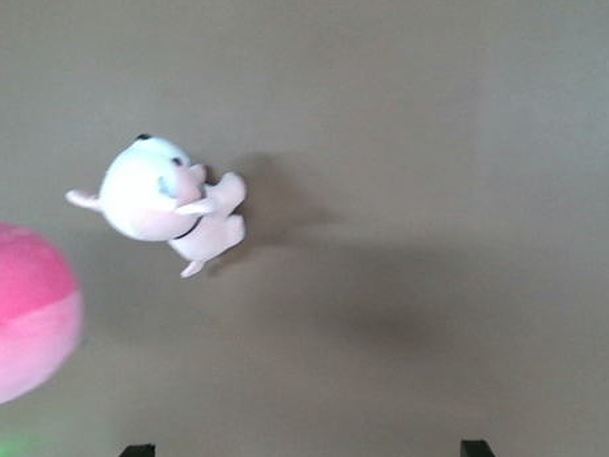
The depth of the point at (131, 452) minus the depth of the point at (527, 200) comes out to -40.6 cm.
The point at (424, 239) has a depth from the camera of 59.5 cm.
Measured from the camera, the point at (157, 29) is 70.7 cm away.
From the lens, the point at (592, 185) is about 51.9 cm away.
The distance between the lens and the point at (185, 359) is 75.4 cm.
